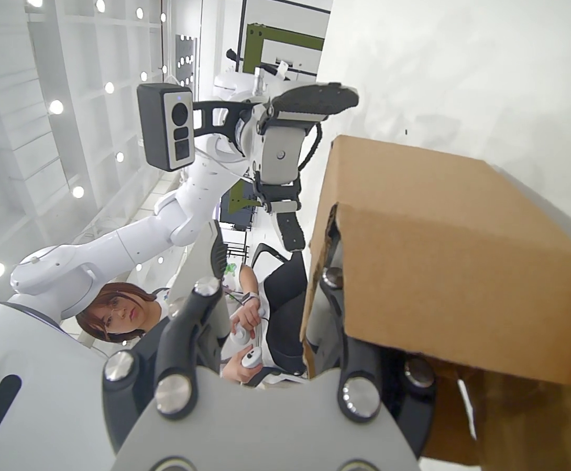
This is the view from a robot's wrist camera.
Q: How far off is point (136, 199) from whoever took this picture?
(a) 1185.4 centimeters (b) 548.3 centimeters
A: (b)
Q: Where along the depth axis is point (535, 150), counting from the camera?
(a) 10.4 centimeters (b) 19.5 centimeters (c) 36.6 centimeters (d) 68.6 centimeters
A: (a)
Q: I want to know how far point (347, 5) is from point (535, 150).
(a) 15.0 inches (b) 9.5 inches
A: (a)
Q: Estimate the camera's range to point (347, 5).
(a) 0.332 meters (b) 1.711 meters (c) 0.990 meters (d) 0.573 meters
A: (a)
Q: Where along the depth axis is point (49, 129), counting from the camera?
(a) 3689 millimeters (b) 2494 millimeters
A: (a)
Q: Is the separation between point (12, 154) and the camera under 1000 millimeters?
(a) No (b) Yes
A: (a)
